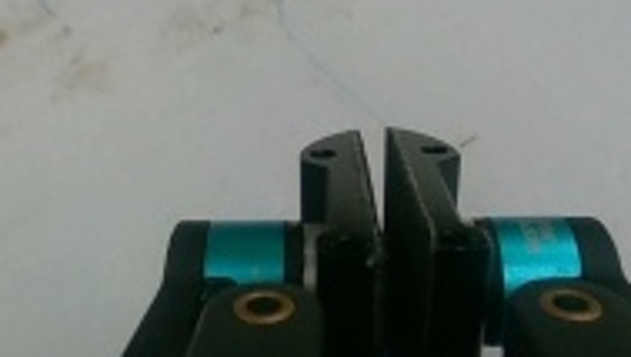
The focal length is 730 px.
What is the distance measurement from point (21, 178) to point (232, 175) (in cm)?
6.2

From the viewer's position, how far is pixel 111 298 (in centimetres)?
17.7

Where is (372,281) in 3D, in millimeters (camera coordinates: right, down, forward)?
(7, 12, 84)

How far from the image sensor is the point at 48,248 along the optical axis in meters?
0.189

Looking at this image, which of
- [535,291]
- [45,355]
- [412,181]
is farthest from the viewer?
[45,355]

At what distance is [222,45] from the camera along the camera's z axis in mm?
223

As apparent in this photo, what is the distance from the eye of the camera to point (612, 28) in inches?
8.00

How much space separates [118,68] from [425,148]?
5.49 inches

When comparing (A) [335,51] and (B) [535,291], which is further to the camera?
(A) [335,51]

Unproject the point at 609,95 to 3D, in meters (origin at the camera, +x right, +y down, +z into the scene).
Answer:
(0.076, -0.022, 0.190)

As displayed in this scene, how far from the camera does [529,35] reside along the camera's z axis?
0.677ft

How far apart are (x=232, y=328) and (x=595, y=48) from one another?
0.163 metres

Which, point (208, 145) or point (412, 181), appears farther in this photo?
point (208, 145)

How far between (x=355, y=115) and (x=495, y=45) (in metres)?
0.045

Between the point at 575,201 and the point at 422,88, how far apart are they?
52 mm

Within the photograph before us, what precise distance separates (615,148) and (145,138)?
0.125 metres

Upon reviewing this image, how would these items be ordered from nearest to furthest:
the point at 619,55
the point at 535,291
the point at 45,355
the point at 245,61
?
1. the point at 535,291
2. the point at 45,355
3. the point at 619,55
4. the point at 245,61

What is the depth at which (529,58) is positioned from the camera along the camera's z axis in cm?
20.1

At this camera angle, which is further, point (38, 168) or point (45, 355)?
point (38, 168)

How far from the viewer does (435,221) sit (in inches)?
3.45

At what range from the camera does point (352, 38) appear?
0.709ft

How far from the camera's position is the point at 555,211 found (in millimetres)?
173

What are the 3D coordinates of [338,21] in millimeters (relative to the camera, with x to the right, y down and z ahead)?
(7, -47, 221)
